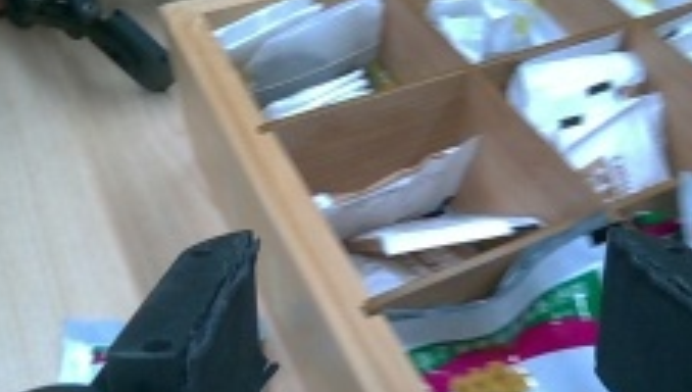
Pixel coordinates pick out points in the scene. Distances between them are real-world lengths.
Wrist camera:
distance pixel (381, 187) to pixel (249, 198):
4 cm
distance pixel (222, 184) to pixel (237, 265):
16 cm
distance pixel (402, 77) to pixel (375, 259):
8 cm
